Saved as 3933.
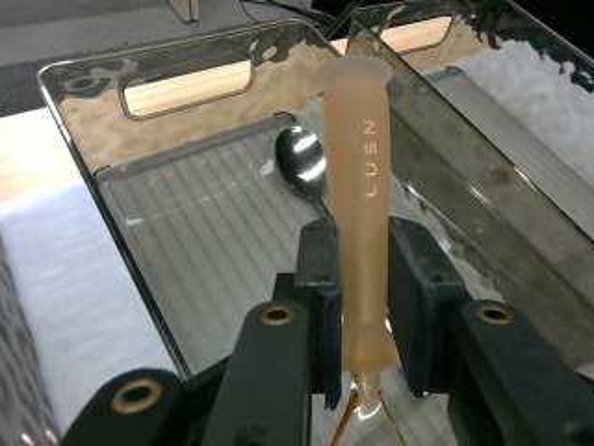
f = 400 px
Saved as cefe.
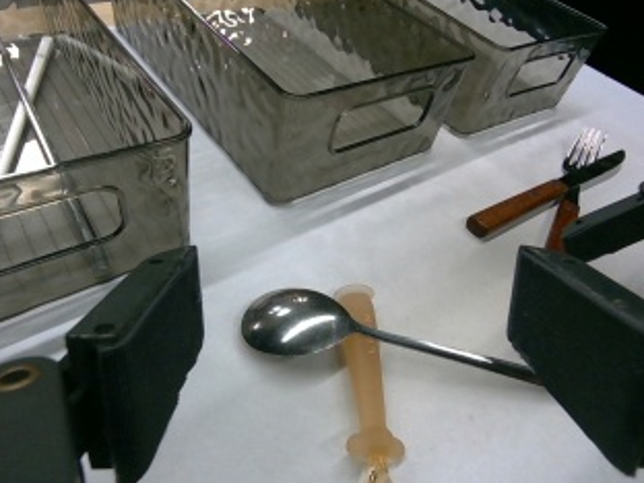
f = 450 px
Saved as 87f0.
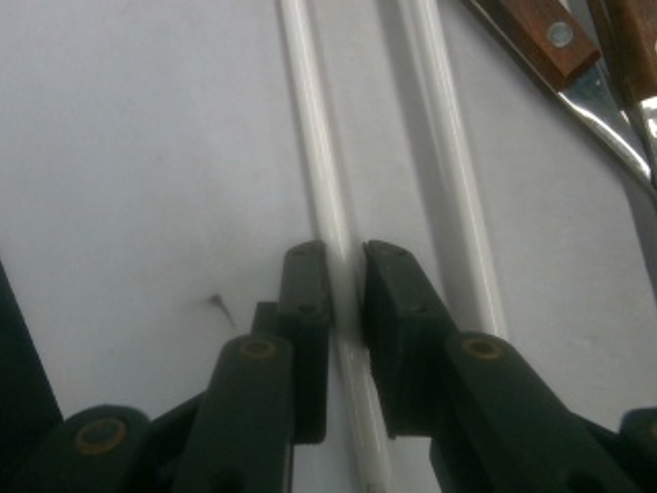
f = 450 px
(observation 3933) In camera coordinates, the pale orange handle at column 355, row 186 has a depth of 8.6 centimetres.
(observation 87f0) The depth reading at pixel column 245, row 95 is 10.9 centimetres.
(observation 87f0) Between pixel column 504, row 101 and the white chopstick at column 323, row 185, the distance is 5.1 centimetres.
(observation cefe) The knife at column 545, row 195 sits 31.8 centimetres from the camera.
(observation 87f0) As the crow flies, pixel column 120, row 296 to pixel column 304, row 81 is 7.0 centimetres.
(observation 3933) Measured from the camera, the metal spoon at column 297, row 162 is 26.3 centimetres away.
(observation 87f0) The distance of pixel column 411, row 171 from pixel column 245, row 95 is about 4.5 centimetres.
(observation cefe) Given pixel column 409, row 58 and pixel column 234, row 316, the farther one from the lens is pixel column 409, row 58.
